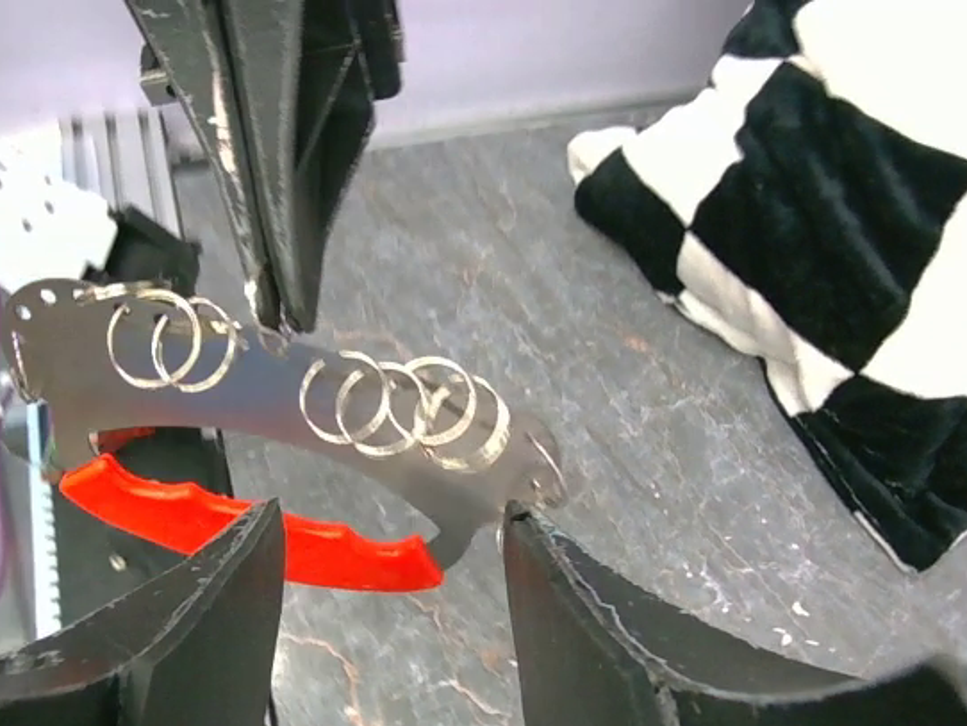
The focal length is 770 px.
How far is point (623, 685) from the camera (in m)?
0.071
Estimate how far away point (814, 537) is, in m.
0.543
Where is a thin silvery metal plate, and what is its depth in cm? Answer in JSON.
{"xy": [75, 355], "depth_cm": 19.2}
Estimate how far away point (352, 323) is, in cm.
61.1
